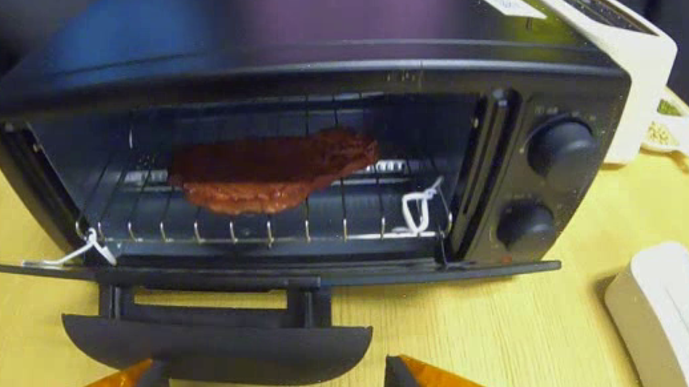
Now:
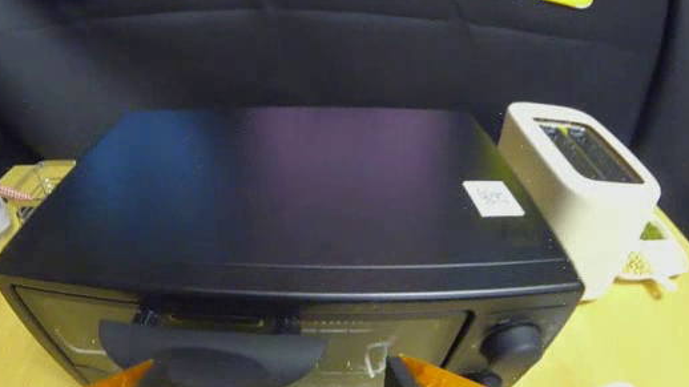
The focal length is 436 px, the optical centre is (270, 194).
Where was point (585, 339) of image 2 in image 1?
[622, 203]
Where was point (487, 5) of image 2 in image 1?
out of view
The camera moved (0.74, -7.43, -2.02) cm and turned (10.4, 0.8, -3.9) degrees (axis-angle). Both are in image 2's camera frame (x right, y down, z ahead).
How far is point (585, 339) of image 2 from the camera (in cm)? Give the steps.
Same point in image 1: (622, 203)
Lens distortion: too large to triangulate
Estimated depth ~ 31.3 cm
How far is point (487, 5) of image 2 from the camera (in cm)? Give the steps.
Same point in image 1: out of view, so can't triangulate
Estimated depth ~ 66.2 cm
